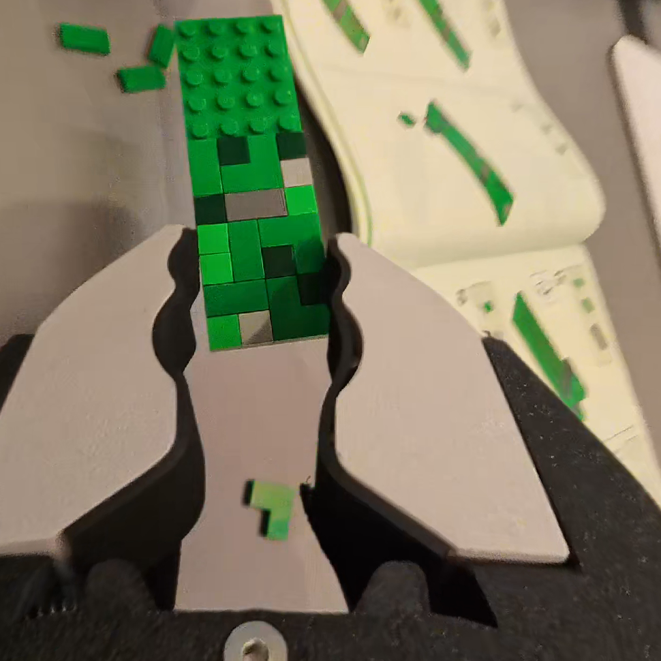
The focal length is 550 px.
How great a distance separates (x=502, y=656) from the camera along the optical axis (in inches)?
2.18

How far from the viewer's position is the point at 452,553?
6.7 cm

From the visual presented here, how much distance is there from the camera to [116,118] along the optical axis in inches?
6.88

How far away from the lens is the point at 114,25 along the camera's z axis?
180 mm

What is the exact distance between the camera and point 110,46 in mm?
178

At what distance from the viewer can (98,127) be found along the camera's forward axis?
17.0 centimetres

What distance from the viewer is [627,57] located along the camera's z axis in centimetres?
42.7

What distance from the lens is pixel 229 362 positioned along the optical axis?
0.185m
